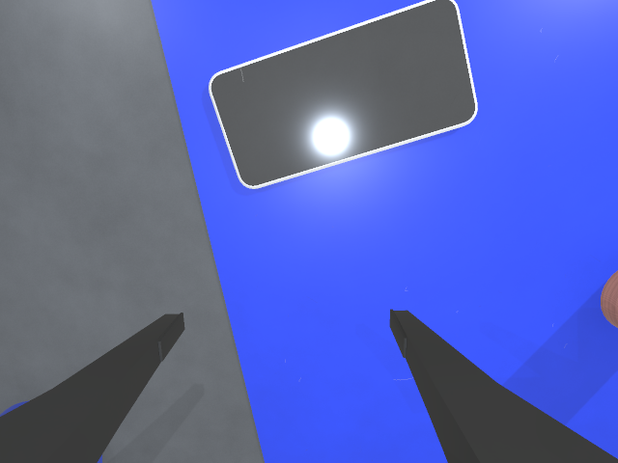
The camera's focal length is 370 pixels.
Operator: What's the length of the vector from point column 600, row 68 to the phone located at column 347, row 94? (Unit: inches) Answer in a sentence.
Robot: The Euclidean distance from point column 600, row 68 to the phone located at column 347, row 94 measures 5.7 inches.
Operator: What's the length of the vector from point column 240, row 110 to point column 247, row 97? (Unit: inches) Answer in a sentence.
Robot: The Euclidean distance from point column 240, row 110 to point column 247, row 97 measures 0.3 inches.
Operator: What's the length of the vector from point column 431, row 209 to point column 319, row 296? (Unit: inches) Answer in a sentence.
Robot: The Euclidean distance from point column 431, row 209 to point column 319, row 296 measures 3.6 inches.
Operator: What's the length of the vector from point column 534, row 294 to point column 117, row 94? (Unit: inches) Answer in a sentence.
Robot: The Euclidean distance from point column 534, row 294 to point column 117, row 94 measures 11.6 inches.
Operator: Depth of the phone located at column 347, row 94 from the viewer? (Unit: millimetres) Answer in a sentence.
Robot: The z-distance from the camera to the phone located at column 347, row 94 is 212 millimetres.
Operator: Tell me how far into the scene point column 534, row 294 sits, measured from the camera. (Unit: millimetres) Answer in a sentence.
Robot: Measured from the camera, point column 534, row 294 is 241 millimetres away.
